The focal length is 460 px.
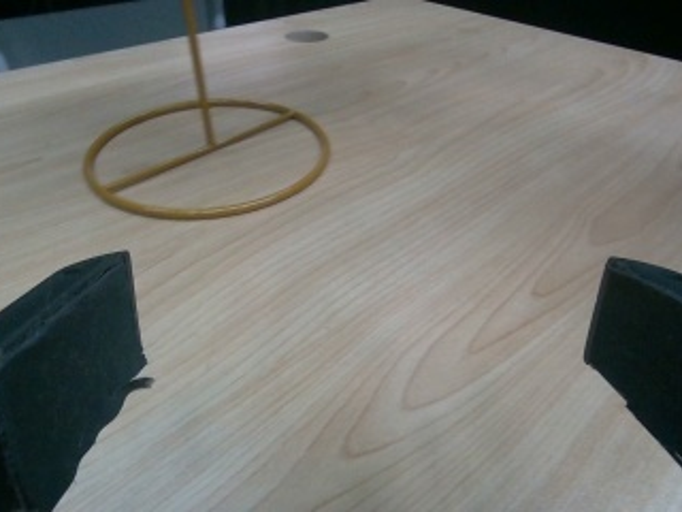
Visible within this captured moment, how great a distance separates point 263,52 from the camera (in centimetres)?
47.7

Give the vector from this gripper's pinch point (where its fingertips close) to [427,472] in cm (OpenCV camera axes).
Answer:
(2.4, 6.3, 3.7)

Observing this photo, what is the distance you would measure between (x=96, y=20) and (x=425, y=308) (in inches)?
68.15

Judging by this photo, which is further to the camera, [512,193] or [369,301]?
[512,193]

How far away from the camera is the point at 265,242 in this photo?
23.8 centimetres

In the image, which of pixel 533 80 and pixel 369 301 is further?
pixel 533 80

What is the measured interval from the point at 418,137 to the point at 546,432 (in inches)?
8.93

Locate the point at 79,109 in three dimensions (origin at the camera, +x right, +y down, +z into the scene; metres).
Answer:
(-0.209, -0.117, 0.359)

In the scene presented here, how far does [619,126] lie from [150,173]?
0.34 meters

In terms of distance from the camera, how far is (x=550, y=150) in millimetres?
327

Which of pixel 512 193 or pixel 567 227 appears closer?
pixel 567 227

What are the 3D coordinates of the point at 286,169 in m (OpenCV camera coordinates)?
(-0.035, -0.055, 0.294)

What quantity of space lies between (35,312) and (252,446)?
0.354 feet

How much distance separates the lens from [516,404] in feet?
0.56

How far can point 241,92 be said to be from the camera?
393mm

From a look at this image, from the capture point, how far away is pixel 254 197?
268 mm

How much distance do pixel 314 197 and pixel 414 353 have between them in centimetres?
12.0

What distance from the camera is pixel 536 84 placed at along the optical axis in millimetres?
426

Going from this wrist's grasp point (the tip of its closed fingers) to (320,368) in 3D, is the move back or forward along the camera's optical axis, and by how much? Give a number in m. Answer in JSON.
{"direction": "forward", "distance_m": 0.066}

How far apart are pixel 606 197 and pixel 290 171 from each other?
0.19m

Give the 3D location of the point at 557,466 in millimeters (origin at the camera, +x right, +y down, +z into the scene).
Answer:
(71, 69, 154)

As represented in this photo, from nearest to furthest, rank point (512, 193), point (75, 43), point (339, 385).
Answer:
point (339, 385) < point (512, 193) < point (75, 43)

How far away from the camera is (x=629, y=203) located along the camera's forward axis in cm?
27.8

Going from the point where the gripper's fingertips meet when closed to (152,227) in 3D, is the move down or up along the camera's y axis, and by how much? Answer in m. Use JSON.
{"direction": "up", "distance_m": 0.023}

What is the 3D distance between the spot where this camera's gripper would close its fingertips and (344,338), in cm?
8.2

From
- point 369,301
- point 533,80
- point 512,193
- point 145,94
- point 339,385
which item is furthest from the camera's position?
point 533,80

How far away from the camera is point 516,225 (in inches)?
10.14
